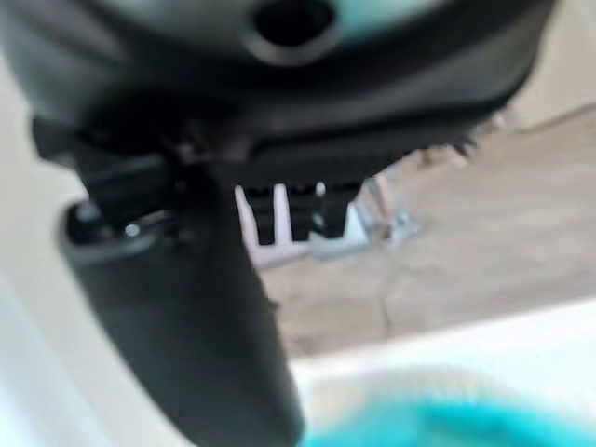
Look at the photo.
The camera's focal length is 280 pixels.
As far as I can tell, the spot at <305, 175> is 8.2 cm from the camera.
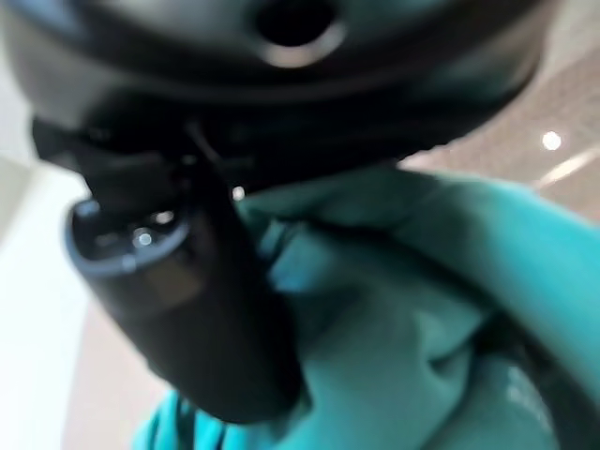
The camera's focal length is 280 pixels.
As far as I can tell, the spot at <106, 214> is 7.3 cm from the camera.
